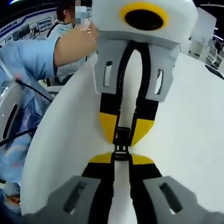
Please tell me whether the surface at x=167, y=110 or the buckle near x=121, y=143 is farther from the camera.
surface at x=167, y=110
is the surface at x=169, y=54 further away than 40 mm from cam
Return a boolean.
True
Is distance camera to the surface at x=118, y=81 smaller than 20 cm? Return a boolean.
True
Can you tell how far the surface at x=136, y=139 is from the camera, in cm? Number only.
12.5
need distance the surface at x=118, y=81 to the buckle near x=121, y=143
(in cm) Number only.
8.8
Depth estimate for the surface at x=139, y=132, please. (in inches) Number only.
4.7
